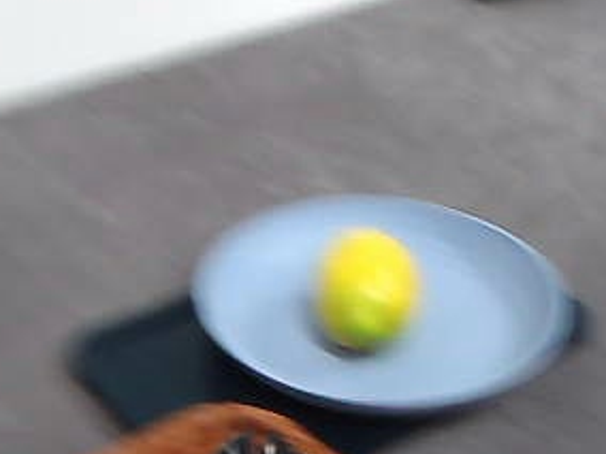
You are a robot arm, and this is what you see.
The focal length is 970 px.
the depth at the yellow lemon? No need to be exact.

20 in

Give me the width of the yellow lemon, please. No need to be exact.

2 in

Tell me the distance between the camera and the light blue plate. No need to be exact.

22 in

